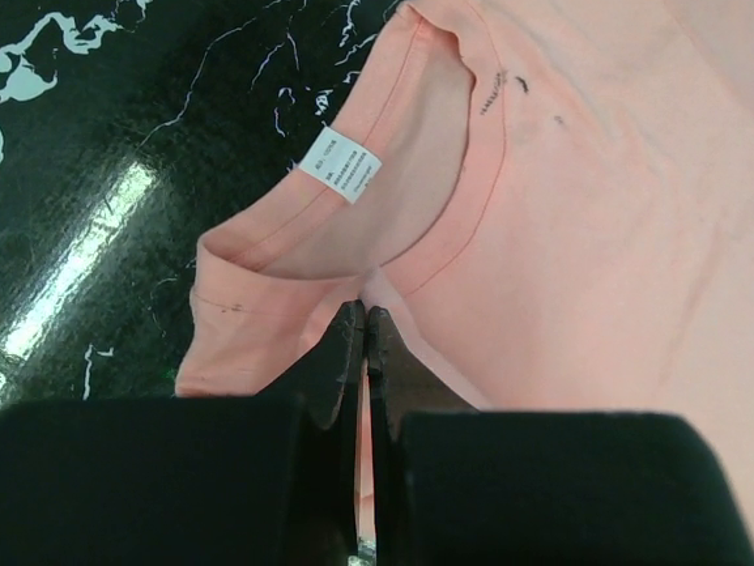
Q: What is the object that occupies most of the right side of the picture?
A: It is a garment that appears to be a shirt.
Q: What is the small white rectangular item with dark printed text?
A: A clothing label
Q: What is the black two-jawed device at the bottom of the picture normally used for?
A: Gripping and holding objects
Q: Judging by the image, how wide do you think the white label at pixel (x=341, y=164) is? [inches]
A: 1.2 inches
